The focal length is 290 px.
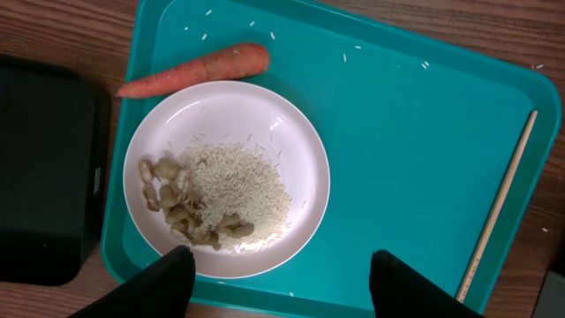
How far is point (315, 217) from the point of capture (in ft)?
0.908

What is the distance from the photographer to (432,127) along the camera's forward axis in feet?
0.948

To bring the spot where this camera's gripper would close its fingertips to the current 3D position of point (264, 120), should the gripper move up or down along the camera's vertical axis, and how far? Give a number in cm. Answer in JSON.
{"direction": "up", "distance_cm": 7.0}

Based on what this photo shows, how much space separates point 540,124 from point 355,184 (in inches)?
7.86

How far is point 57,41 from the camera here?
245 millimetres

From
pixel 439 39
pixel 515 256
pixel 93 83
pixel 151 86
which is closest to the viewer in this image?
pixel 151 86

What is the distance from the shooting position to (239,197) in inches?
10.43

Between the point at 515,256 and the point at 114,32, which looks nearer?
the point at 114,32

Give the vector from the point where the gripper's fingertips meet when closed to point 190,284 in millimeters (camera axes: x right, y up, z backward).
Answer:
(-30, -7, 1)

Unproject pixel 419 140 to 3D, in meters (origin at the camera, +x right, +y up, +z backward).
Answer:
(0.138, 0.020, -0.290)

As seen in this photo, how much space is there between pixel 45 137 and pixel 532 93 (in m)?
0.469

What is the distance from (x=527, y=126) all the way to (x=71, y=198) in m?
0.461

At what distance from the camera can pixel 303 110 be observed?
0.897 ft

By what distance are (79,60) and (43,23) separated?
0.039m

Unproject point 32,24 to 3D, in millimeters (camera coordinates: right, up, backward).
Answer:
(-213, 115, -241)

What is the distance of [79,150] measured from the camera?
10.25 inches

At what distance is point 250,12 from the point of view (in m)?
0.252

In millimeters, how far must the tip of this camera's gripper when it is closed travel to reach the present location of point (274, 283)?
233

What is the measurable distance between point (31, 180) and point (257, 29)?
24.9cm

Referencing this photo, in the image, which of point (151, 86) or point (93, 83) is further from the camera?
point (93, 83)

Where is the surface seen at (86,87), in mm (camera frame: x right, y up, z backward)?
(-170, 62, -245)

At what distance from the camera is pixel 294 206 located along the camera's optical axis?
28.3 cm

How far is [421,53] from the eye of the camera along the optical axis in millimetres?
270

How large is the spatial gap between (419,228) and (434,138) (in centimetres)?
9.8

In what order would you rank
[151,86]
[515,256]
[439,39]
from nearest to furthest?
1. [151,86]
2. [439,39]
3. [515,256]

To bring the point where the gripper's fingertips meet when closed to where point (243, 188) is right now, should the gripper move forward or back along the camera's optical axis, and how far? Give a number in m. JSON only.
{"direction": "forward", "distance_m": 0.171}
